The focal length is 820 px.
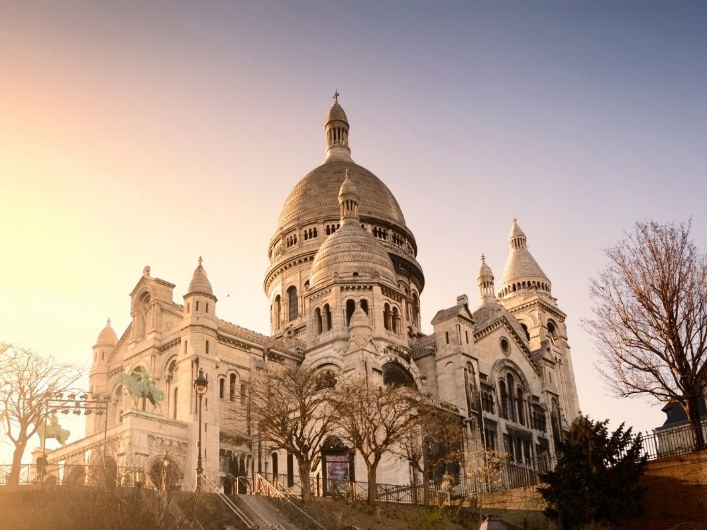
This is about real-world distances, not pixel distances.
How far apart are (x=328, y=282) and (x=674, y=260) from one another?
29449 mm

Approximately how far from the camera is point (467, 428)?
183ft

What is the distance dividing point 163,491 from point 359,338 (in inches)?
1060

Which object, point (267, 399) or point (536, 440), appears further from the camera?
point (536, 440)

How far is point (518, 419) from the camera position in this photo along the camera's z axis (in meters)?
63.6

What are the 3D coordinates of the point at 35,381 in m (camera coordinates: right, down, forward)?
(-17.92, 6.59, 46.20)

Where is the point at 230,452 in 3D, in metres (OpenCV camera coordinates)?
(-7.77, 11.87, 51.99)

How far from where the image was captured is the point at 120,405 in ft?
193

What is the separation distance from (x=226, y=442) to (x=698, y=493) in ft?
96.8

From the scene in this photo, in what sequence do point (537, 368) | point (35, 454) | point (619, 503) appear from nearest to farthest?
point (619, 503) → point (35, 454) → point (537, 368)

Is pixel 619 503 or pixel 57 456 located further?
pixel 57 456

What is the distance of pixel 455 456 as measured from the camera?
45.1 m

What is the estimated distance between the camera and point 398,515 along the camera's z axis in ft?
123

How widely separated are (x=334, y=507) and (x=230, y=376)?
20.8m

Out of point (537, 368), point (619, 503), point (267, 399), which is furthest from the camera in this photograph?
point (537, 368)

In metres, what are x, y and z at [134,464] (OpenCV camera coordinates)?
(-11.85, 10.83, 44.45)

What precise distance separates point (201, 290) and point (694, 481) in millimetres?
33435

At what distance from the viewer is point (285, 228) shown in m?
78.9

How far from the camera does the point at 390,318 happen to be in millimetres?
60160

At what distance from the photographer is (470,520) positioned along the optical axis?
3813cm

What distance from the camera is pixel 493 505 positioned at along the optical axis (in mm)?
40696

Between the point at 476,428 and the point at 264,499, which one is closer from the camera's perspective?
the point at 264,499

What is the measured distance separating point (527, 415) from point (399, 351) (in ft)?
44.1
